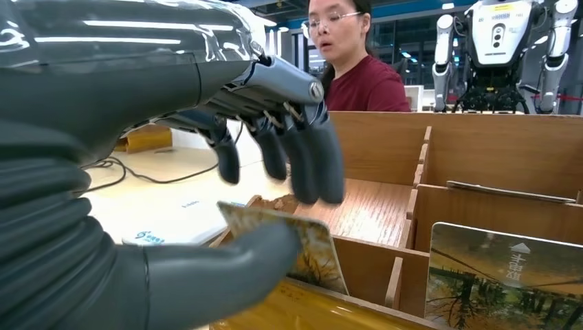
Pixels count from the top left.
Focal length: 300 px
Can you tell how far the spot at (478, 31) is from the camera?
1. 264.4 inches 2. 65.9 inches 3. 132.0 inches
-> 2. 65.9 inches
Next, the distance between the spot at (478, 31) and the spot at (347, 141).
1. 51.6 inches 2. 74.4 inches
-> 2. 74.4 inches
Between the spot at (560, 26) and the spot at (562, 34), what's the distance?
1. 6.1 inches 2. 3.3 inches 3. 11.4 inches 4. 1.7 inches
-> 4. 1.7 inches
